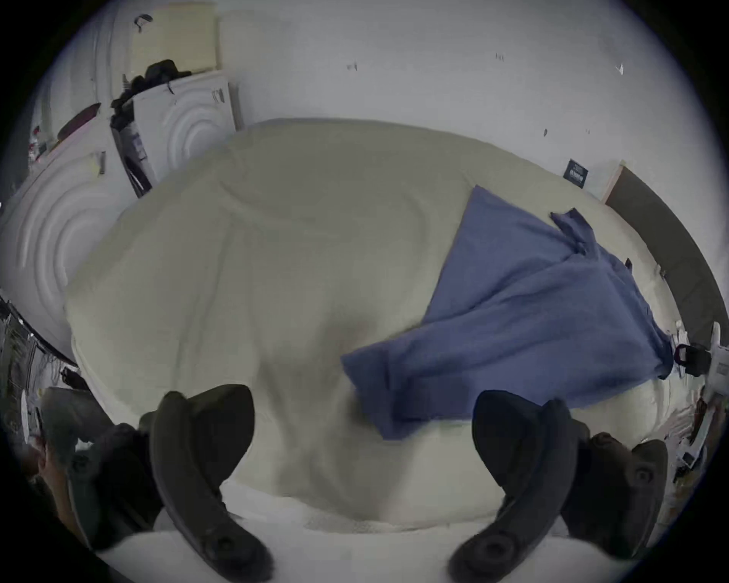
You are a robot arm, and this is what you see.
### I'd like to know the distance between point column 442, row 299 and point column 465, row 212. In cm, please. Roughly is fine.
around 18cm

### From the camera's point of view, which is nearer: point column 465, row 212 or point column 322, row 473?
point column 322, row 473

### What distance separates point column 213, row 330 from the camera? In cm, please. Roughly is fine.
around 17cm

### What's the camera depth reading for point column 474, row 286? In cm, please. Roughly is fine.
around 21cm

